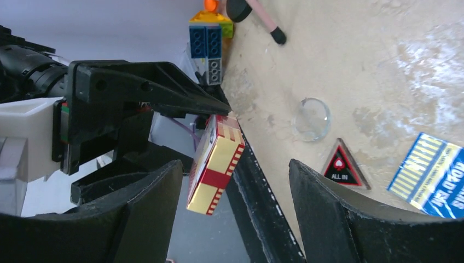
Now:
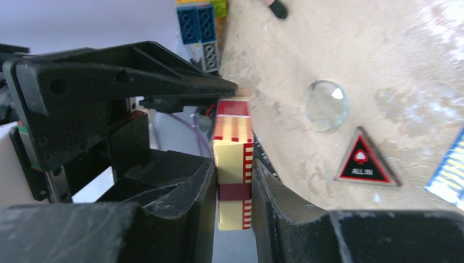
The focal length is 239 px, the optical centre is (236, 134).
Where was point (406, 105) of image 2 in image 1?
[377, 122]
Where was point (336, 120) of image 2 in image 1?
[321, 133]
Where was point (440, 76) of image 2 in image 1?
[402, 100]
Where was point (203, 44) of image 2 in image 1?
[209, 60]
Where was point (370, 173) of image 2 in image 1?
[346, 178]
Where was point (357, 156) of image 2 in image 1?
[336, 164]
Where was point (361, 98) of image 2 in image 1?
[342, 115]
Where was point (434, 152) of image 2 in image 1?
[396, 160]
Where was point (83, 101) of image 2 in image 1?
moved
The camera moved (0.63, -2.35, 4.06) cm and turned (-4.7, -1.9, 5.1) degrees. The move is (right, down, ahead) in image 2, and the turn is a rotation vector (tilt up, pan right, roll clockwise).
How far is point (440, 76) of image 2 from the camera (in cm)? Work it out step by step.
Match in image 1: (402, 100)
Lens distortion: small
With the camera's turn undone = (402, 100) rotated by (4.7, 1.9, -5.1) degrees = (412, 63)
Shift in x = 412 - 440 = -28 px
Pixels from centre = 412 - 236 = 176 px
Depth = (focal length * move right - pixels from centre * move ahead) / shift = (239 * 0.63 - 176 * 4.06) / (-28) = (150.57 - 714.56) / (-28) = -563.99 / (-28) = 20.1 cm
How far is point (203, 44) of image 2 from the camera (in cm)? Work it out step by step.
Match in image 1: (209, 60)
Lens distortion: small
With the camera's turn undone = (209, 60) rotated by (4.7, 1.9, -5.1) degrees = (209, 41)
Shift in x = 209 - 203 = 6 px, too small to triangulate
Depth: about 47.9 cm
